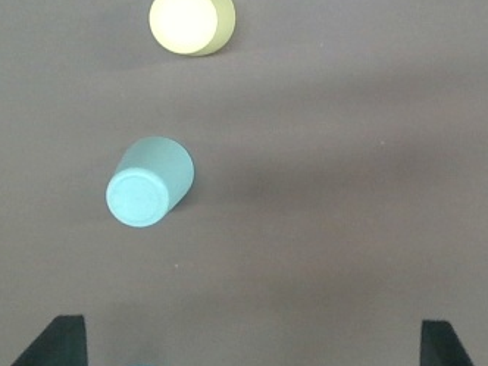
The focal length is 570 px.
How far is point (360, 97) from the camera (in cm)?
57.3
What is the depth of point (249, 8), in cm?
55.2
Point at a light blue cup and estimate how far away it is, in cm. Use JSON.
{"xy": [153, 178], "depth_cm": 50.0}
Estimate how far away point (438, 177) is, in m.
0.593
